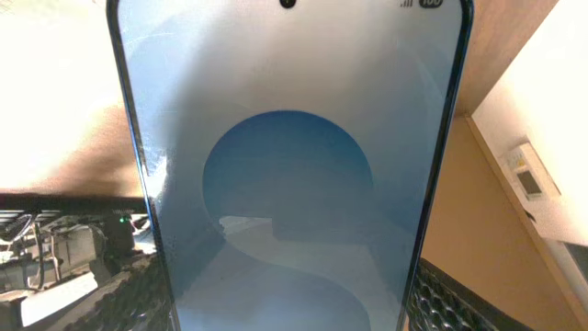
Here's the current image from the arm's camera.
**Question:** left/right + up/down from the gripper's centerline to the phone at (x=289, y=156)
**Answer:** Left: 0.000 m and up: 0.042 m

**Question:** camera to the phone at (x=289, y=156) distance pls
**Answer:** 0.074 m

